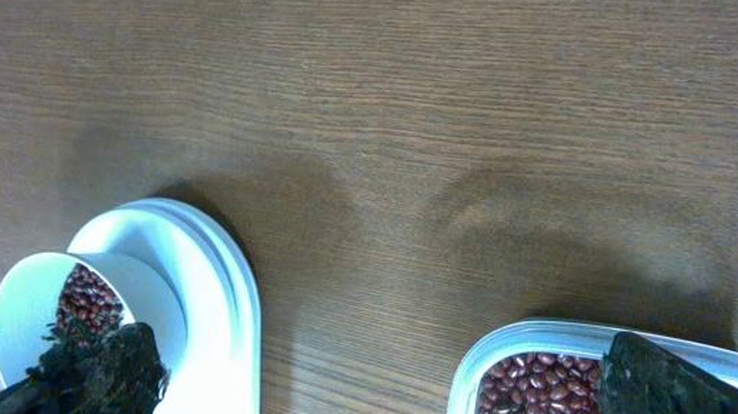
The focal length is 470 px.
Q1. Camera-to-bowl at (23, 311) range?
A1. 29.3 centimeters

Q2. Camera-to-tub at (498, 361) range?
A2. 20.7 centimeters

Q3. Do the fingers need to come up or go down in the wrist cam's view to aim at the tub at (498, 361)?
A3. down

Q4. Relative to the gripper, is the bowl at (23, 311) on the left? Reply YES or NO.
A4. YES

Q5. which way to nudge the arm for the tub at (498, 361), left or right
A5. right

